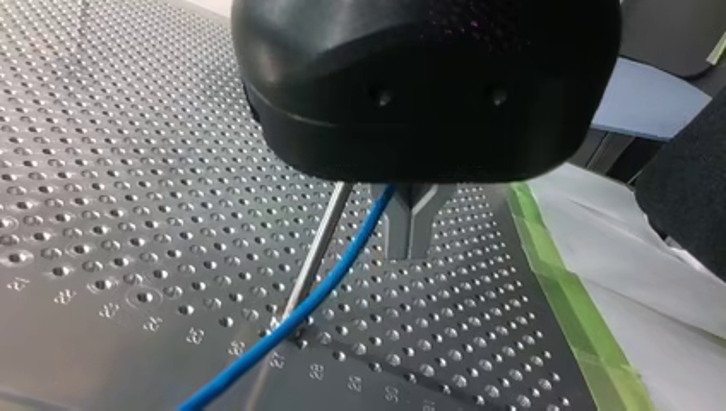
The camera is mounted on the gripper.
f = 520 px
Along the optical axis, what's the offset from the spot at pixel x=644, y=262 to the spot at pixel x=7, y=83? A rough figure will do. approx. -9 inches
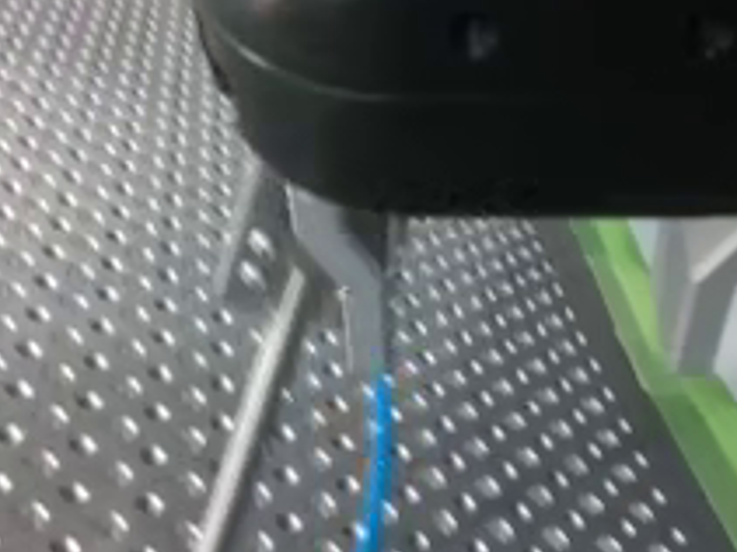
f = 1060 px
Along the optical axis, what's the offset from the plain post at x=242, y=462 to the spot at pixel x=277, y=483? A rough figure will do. approx. 4 inches
